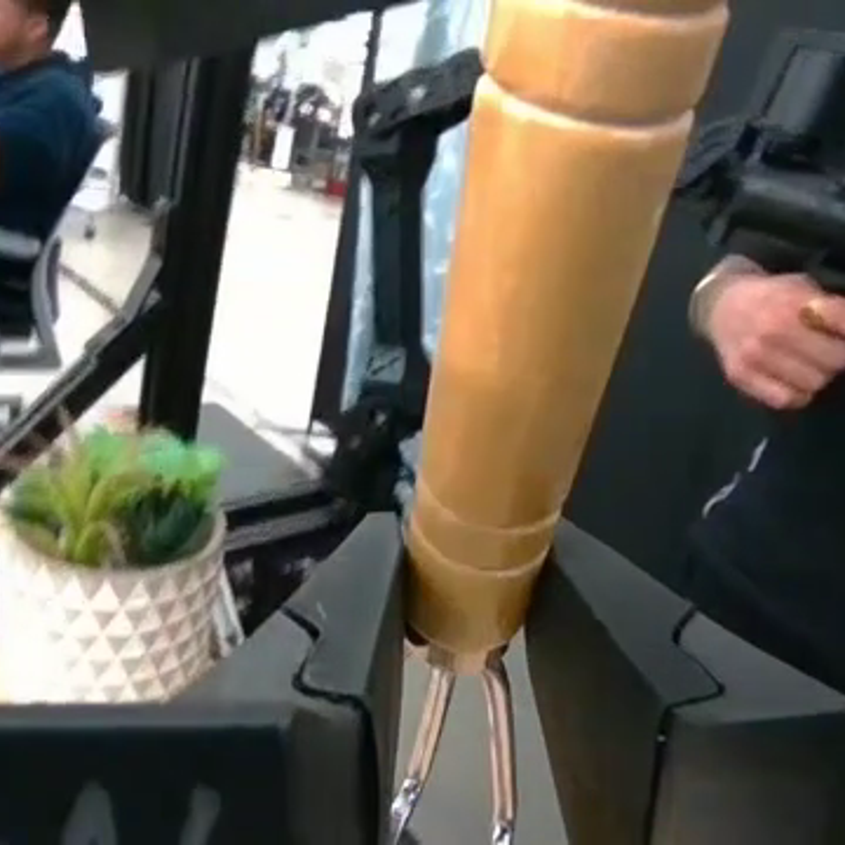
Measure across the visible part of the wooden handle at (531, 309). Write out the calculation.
True span ≈ 1.7 cm
Edge pixels: (450, 283), (621, 339)
Span in pixels = sqrt((621 - 450)^2 + (339 - 283)^2) = 180 px
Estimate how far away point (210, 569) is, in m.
0.472
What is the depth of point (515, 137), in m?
0.060
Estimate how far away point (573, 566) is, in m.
0.086
